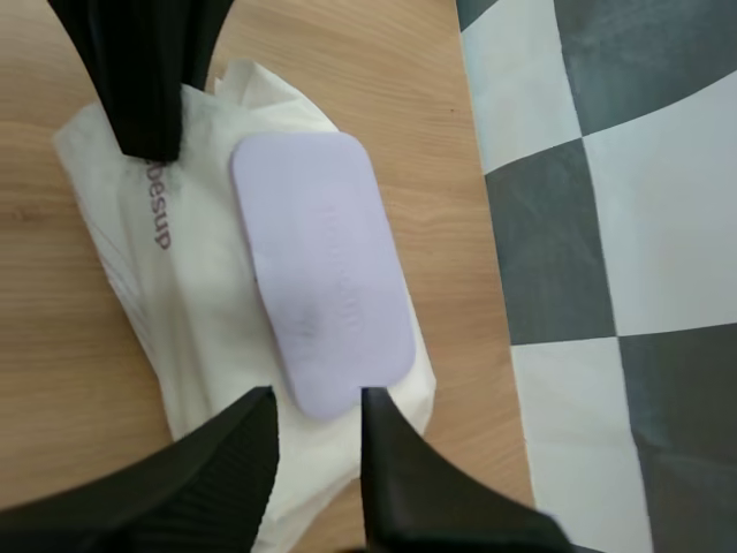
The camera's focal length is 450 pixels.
(1) Which sits closer to the camera, the pack at (x=174, y=288) or the surface at (x=456, y=190), in this frame?
Solution: pack at (x=174, y=288)
(2) How far from the camera would you say the lid at (x=323, y=271) is (cm)? Roughly is fine. Leave out the unit.
Solution: 19
(3) Can you estimate how far the surface at (x=318, y=120) is from the pack at (x=174, y=288) (cm)? Roughly is fine. Leave out the unit.
Solution: 11
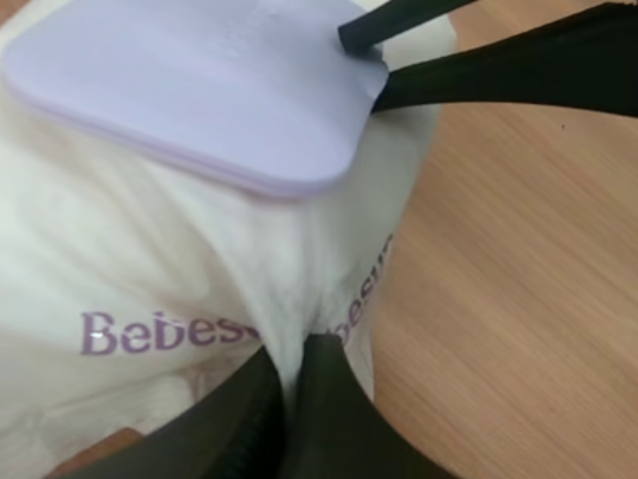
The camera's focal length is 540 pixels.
(4) Which sits closer to the camera, the lilac lid at (x=192, y=65) or the surface at (x=522, y=246), in this frame?
Solution: lilac lid at (x=192, y=65)
(5) How far from the camera would you say the surface at (x=531, y=247) is (cm)? Roughly is fine. Leave out the unit.
Solution: 25
(6) Can you estimate how far the lilac lid at (x=192, y=65) is from the surface at (x=387, y=414) (cm)? Roughly is fine. Leave out the unit.
Solution: 12
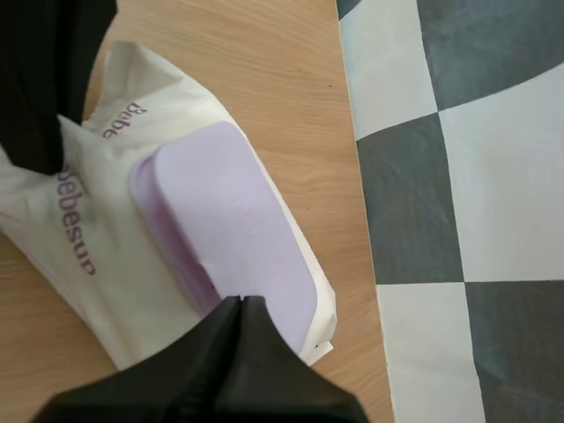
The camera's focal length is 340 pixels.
(7) Which sits closer to the camera, the surface at (x=491, y=87) or the surface at (x=94, y=210), in this frame?
Solution: surface at (x=94, y=210)
(8) How far from the camera would you say the surface at (x=32, y=374) is (cm)? Roughly is fine. Leave out the unit.
Solution: 17
(9) Can you estimate how far the surface at (x=491, y=87) is from the surface at (x=183, y=226) (cm)? Roughly is fine. Leave out the unit.
Solution: 28
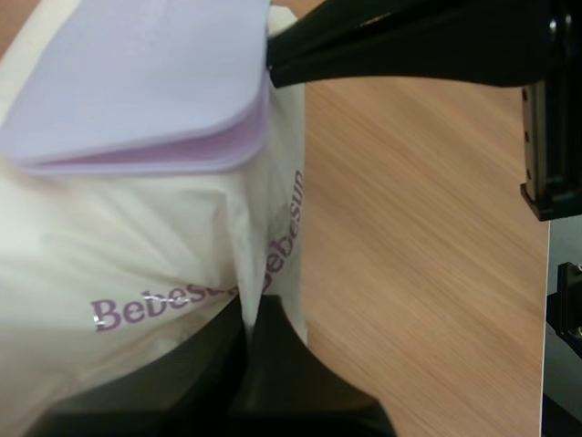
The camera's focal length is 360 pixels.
(10) Which sits closer to the camera, the surface at (x=342, y=265) or the surface at (x=438, y=136), in this frame?
Solution: surface at (x=342, y=265)
(11) How far from the camera would you say the surface at (x=426, y=134) is (cm)? Roughly is fine. Leave out the unit.
Solution: 31
(12) Can you estimate how far the surface at (x=490, y=277) is from the surface at (x=426, y=134) (cm)? Roughly is fine. Leave out the unit.
Solution: 14
